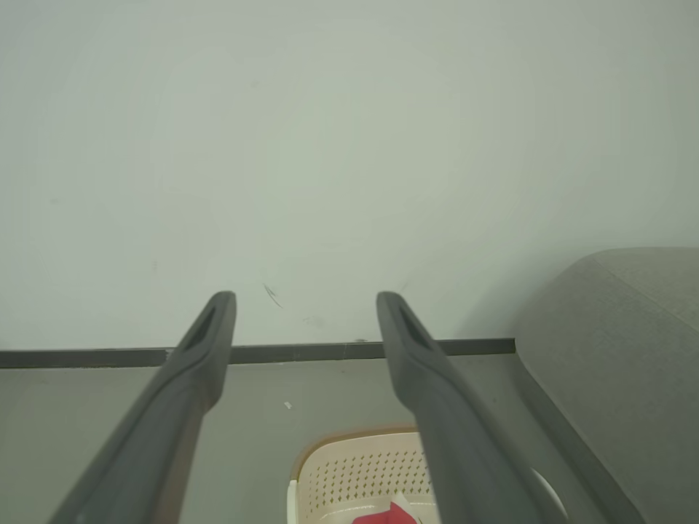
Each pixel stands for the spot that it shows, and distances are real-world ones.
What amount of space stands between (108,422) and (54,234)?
0.32 metres

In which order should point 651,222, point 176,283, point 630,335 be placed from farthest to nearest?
1. point 651,222
2. point 176,283
3. point 630,335

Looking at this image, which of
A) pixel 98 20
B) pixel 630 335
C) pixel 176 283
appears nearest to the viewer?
pixel 98 20

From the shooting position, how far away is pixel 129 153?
46.9 cm

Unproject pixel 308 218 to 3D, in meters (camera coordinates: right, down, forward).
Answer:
(-0.068, -0.070, 0.578)

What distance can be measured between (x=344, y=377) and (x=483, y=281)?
1.084 ft

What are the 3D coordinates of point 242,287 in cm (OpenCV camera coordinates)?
(-19.1, 4.6, 62.1)

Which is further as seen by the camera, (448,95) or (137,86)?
(448,95)

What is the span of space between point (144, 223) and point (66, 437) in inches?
14.24

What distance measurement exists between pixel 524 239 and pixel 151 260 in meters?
0.66

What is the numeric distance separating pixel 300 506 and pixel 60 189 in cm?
54.2

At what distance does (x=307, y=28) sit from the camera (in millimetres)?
436

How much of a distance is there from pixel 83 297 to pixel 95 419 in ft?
0.68

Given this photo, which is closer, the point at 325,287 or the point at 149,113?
the point at 149,113

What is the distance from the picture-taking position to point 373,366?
0.75 m

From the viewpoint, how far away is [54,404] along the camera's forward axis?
554mm

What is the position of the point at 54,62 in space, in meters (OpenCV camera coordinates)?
(-0.369, -0.252, 0.393)

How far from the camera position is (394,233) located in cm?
62.4

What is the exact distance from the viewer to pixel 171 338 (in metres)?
0.65

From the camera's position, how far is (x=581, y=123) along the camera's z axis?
581 mm

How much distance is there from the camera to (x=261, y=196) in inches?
21.34

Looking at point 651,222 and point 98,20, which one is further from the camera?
point 651,222

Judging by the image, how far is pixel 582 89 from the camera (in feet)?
1.81
